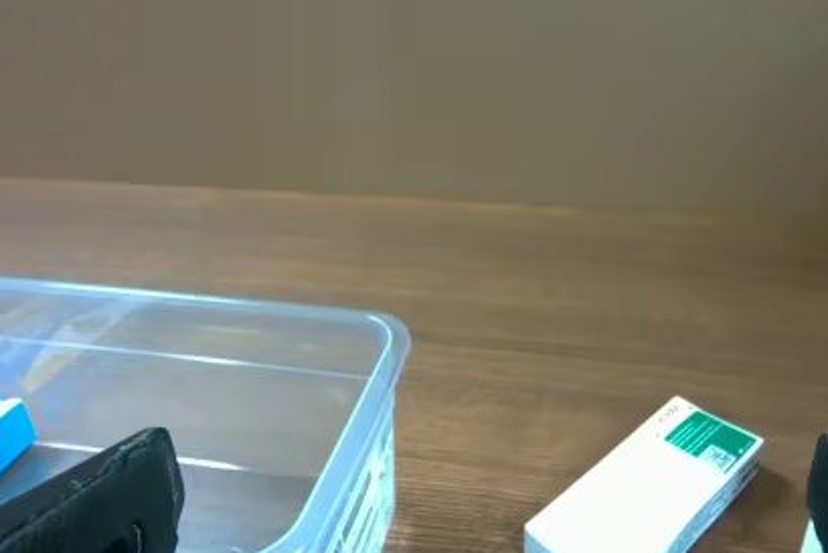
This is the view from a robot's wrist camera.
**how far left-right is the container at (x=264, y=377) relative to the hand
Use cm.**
left: 12

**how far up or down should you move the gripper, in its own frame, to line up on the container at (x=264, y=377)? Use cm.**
down: 12

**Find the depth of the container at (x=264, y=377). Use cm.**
30

